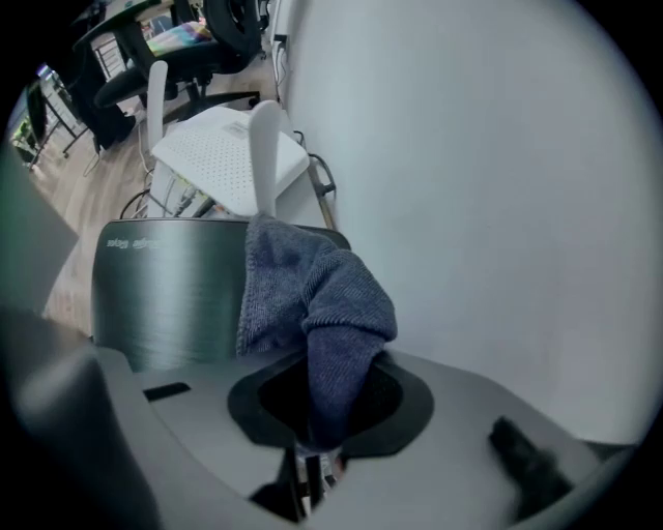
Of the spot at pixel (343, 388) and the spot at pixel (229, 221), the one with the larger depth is the spot at pixel (229, 221).
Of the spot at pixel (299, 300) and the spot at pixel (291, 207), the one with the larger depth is the spot at pixel (291, 207).
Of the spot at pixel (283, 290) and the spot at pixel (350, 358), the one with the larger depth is the spot at pixel (283, 290).
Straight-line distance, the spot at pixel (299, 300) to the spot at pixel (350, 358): 5 centimeters.
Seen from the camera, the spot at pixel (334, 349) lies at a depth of 7 centimeters.
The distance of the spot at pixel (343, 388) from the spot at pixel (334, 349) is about 2 centimeters.
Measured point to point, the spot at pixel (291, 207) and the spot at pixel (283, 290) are 12 centimeters apart.
